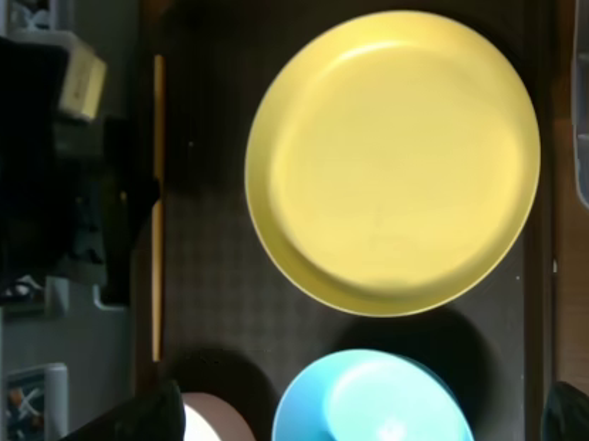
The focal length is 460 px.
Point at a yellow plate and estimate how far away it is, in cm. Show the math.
Pixel: (392, 158)
Endpoints: (246, 163), (538, 163)
Span in pixels = 538 − 246 = 292 px
Physical span ≈ 18.4 cm
Distance from the camera = focal length × physical span / span in pixels = 460 × 18.4 / 292 = 29.0 cm
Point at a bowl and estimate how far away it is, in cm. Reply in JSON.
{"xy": [372, 434], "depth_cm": 29.6}
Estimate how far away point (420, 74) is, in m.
0.285
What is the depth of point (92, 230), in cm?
23.9
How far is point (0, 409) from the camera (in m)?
0.283
